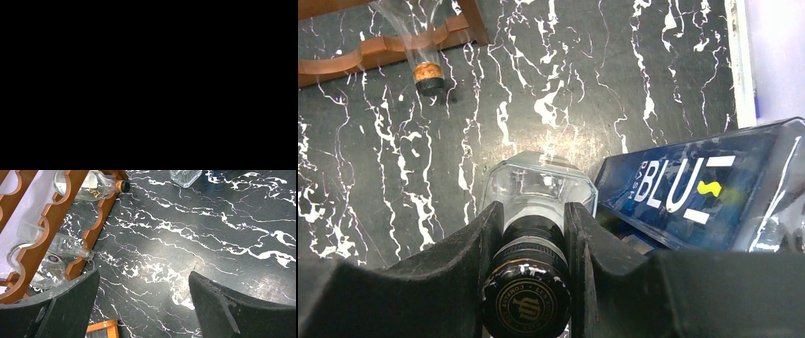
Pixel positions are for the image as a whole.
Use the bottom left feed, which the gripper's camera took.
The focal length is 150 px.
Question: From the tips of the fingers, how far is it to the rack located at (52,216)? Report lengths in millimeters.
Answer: 251 mm.

